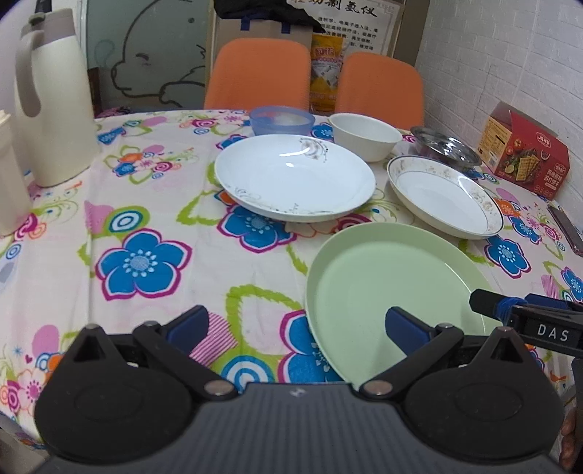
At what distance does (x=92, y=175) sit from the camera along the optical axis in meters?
0.28

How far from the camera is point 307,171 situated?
13.00 inches

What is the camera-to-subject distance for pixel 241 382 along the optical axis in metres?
0.15

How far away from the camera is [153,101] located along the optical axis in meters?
1.21

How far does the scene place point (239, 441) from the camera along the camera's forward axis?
0.136 feet

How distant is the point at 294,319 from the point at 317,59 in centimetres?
122.8

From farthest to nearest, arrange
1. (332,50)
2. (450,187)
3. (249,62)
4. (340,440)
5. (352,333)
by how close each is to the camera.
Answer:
(332,50) → (249,62) → (450,187) → (352,333) → (340,440)

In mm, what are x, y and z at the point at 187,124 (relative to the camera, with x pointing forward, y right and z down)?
(410, -196, -204)

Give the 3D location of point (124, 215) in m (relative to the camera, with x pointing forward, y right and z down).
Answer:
(0.235, -0.181, -0.028)

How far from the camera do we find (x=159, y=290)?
7.21 inches

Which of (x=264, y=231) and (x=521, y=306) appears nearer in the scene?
(x=521, y=306)

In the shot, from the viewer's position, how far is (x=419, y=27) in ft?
3.14

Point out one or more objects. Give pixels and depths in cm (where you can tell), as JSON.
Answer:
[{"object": "green plate", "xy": [393, 280], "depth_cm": 22.1}, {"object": "blue plastic bowl", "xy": [281, 120]}, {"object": "cream thermos jug", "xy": [54, 98]}]

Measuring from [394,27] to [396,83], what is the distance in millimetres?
518

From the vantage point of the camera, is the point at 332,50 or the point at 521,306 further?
the point at 332,50

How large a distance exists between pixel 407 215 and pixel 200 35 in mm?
1378

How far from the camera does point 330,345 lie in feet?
0.56

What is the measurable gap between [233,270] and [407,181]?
0.855 feet
